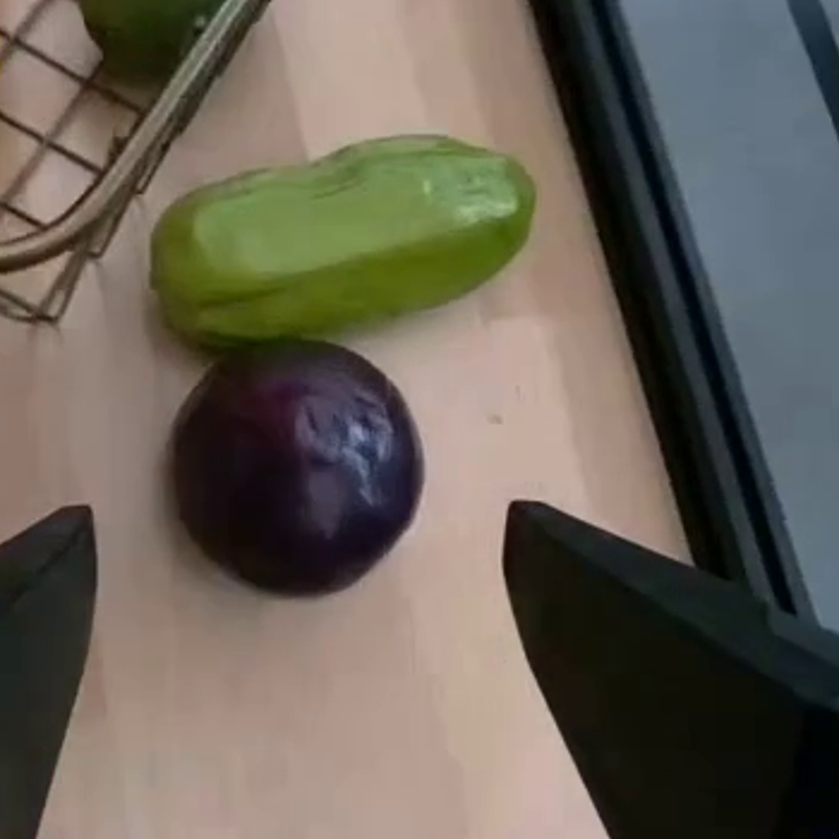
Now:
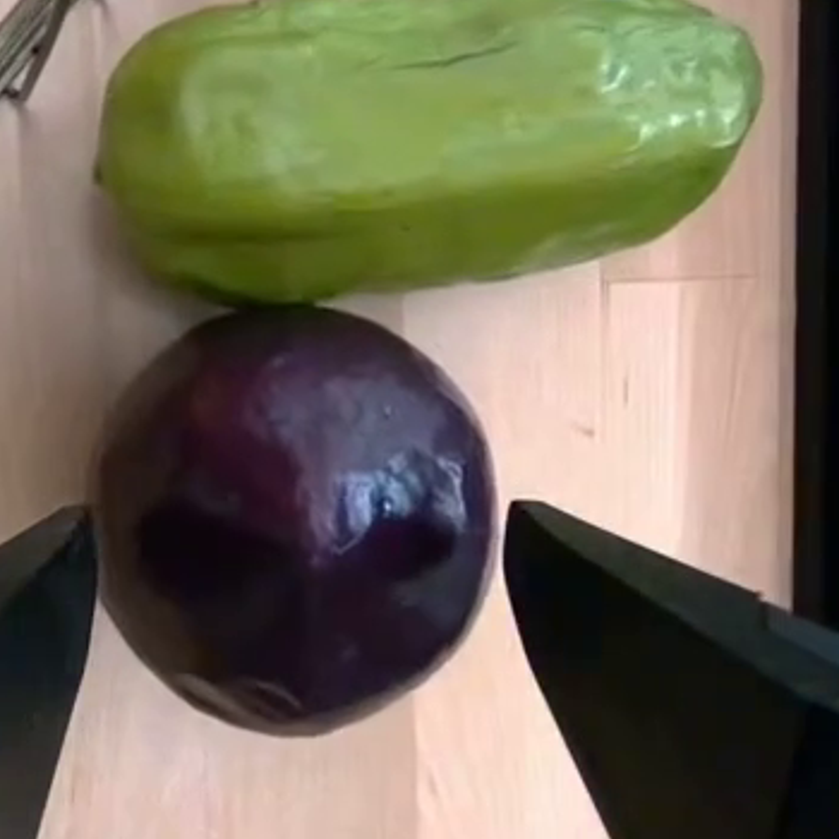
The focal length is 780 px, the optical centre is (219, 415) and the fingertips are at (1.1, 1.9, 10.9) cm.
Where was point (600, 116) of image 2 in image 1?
[429, 208]
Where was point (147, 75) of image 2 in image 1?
[173, 222]
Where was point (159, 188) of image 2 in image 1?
[188, 277]
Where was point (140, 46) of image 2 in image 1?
[168, 210]
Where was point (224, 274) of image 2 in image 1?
[229, 324]
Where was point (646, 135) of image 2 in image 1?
[459, 216]
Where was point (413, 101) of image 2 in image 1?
[320, 213]
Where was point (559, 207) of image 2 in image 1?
[422, 263]
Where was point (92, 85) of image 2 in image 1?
[137, 243]
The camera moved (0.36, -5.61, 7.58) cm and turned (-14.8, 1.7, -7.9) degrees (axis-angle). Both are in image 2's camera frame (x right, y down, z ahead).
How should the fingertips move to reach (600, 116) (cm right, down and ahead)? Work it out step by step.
In image 1: (429, 208)
Lens distortion: small
With the camera's turn undone = (429, 208) rotated by (14.8, -1.7, 7.9) degrees = (469, 9)
Disparity in x = 469 − 600 = -131 px
Pixels from centre = 469 − 219 = 250 px
Depth = (focal length × move right − pixels from centre × move ahead) ÷ disparity = (780 × 0.36 − 250 × 7.58) ÷ (-131) = (280.8 − 1895) ÷ (-131) = -1614.2 ÷ (-131) = 12.3 cm
Right of the camera = (x − centre x) × depth ÷ focal length = (600 − 219) × 12.3 ÷ 780 = 6.0 cm
Down from the camera = (y − centre y) × depth ÷ focal length = (116 − 415) × 12.3 ÷ 780 = -4.7 cm
Offset = (right, down, depth) − fingertips = (6.0, -4.7, 12.3) − (1.1, 1.9, 10.9) = (4.9, -6.6, 1.4) cm
If I closed now, would that point be between the fingertips? no
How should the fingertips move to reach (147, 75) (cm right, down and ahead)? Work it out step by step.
In image 1: (173, 222)
Lens distortion: small
With the camera's turn undone = (173, 222) rotated by (14.8, -1.7, 7.9) degrees = (188, -19)
Disparity in y = -19 − 75 = -94 px
Pixels from centre = -19 − 415 = -434 px
Depth = (focal length × move down − pixels from centre × move ahead) ÷ disparity = (780 × (-5.61) − (-434) × 7.58) ÷ (-94) = (-4375.8 − (-3289.72)) ÷ (-94) = -1086.08 ÷ (-94) = 11.6 cm
Right of the camera = (x − centre x) × depth ÷ focal length = (147 − 219) × 11.6 ÷ 780 = -1.1 cm
Down from the camera = (y − centre y) × depth ÷ focal length = (75 − 415) × 11.6 ÷ 780 = -5.1 cm
Offset = (right, down, depth) − fingertips = (-1.1, -5.1, 11.6) − (1.1, 1.9, 10.9) = (-2.2, -7.0, 0.7) cm
If I closed now, would that point be between the fingertips? no
